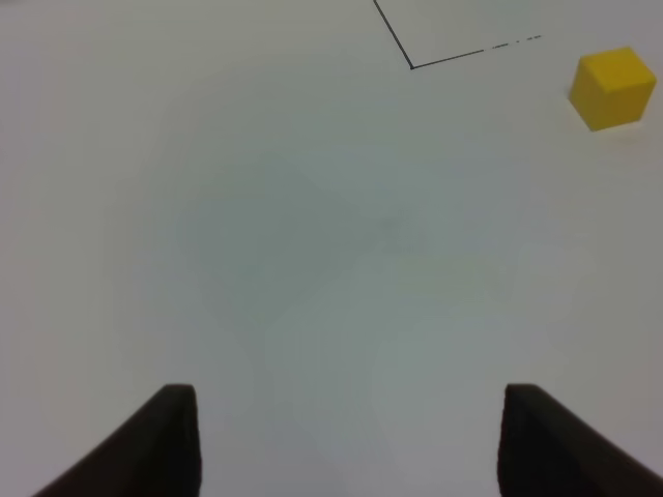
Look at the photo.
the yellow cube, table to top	3.7 centimeters
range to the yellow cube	45.6 centimeters
